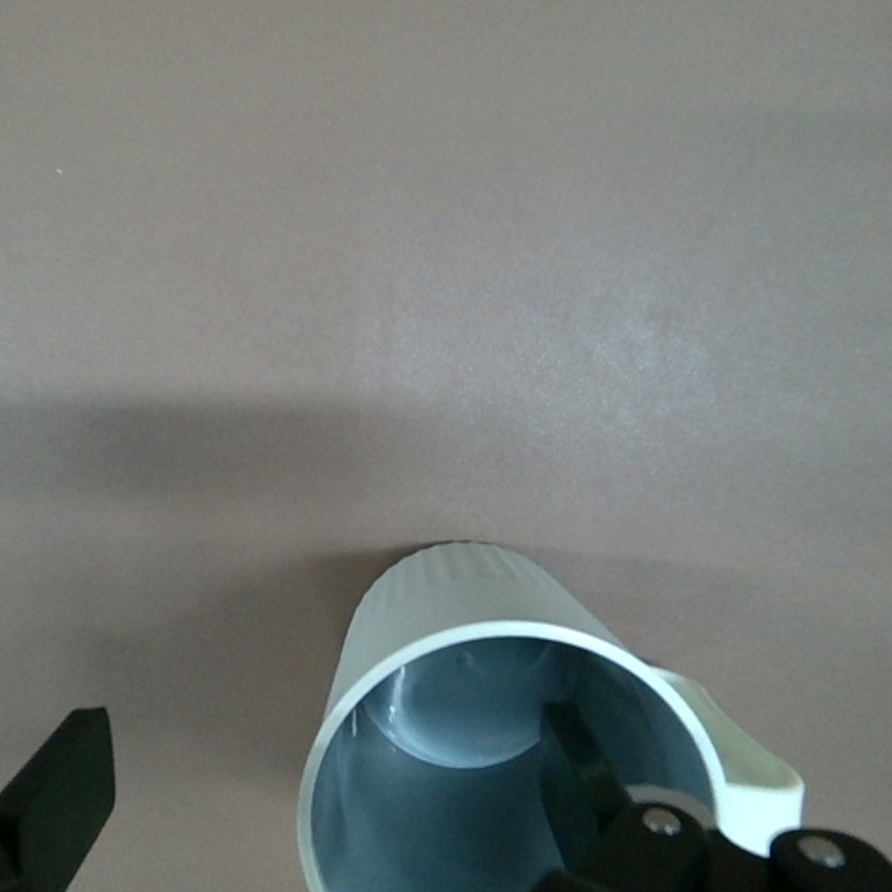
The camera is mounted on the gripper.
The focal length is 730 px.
Need the vertical delta between the gripper's pointing axis and the cup at (493, 744) in end-effector coordinates.
(A) 4 cm down
(B) 4 cm up
(A) 4 cm down
Need the left-right offset of the cup at (493, 744) wrt the fingertips.
(A) 5 cm right
(B) 5 cm left
(A) 5 cm right
How much farther forward along the approach axis is the cup at (493, 744) than the fingertips?
(A) 13 cm
(B) 28 cm
(C) 6 cm
(C) 6 cm
